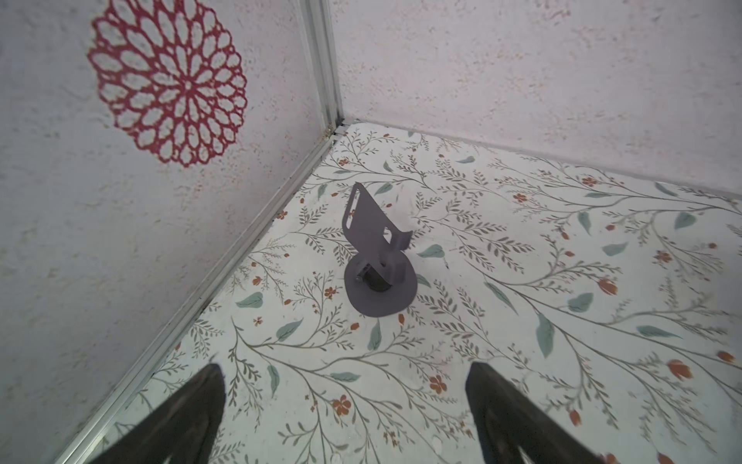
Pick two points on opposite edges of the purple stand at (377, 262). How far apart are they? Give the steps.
Physical span ≈ 12.6 cm
Edges: (370, 195), (384, 316)
Span in pixels = √((384 - 370)² + (316 - 195)²) = 122 px
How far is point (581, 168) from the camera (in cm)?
35.7
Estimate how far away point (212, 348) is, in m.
0.28
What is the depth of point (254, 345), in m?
0.28
